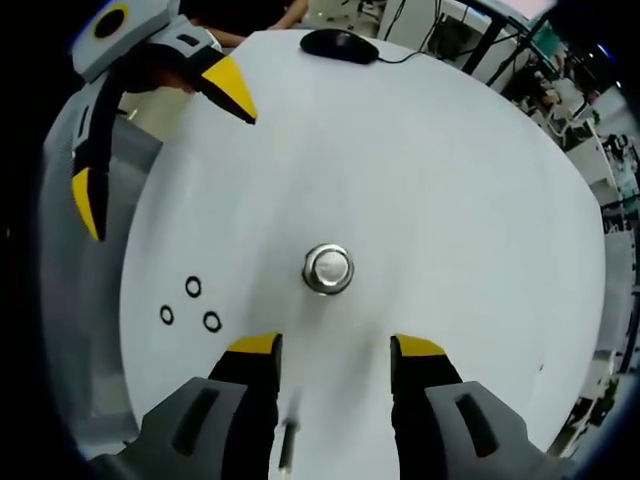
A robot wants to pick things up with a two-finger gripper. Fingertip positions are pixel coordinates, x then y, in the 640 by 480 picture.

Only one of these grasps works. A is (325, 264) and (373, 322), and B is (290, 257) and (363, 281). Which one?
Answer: B

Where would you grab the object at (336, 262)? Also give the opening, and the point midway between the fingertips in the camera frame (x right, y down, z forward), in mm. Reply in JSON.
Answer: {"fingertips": [[302, 240], [354, 297]], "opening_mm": 59, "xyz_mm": [1, 18, 160]}

